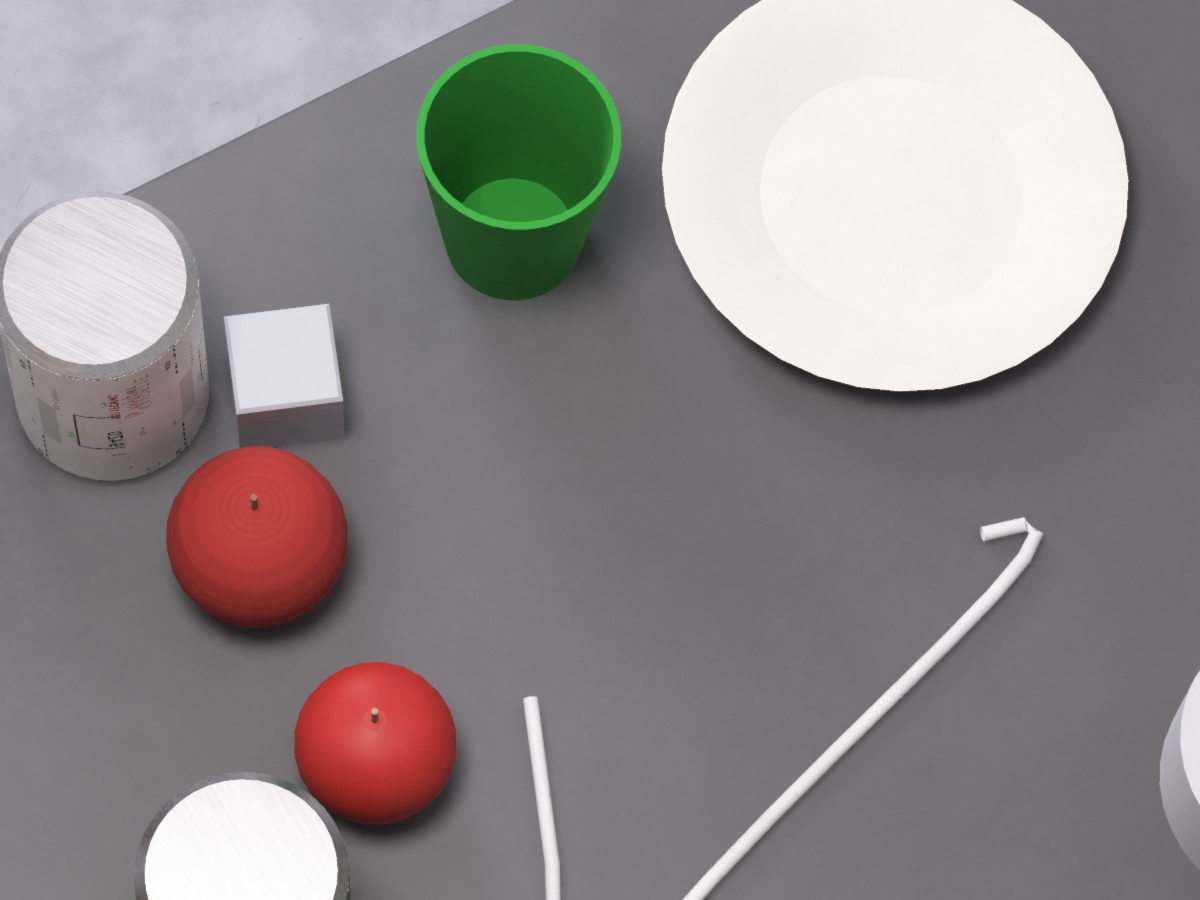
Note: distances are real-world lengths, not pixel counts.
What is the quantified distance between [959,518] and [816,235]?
0.419 feet

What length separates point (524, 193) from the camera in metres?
1.741

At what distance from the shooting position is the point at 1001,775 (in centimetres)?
166.6

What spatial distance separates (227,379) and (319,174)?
0.307 ft

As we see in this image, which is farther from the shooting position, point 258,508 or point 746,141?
point 746,141

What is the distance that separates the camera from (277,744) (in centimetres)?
165.9

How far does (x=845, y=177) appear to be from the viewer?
1750mm

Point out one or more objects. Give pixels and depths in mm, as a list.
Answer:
- cube (284, 376): 1670 mm
- cup (517, 165): 1735 mm

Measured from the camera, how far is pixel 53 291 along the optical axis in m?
1.603

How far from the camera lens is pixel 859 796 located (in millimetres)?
1661

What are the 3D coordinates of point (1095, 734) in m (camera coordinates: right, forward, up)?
(0.186, 1.674, -0.107)

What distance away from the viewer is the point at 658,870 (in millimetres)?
1647

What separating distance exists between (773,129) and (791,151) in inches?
0.45

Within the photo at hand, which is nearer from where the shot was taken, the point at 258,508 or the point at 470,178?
the point at 258,508

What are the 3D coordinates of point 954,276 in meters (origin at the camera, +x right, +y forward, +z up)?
(0.138, 1.736, 0.068)

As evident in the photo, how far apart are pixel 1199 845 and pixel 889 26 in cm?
35.5

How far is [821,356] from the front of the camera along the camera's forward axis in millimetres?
1705
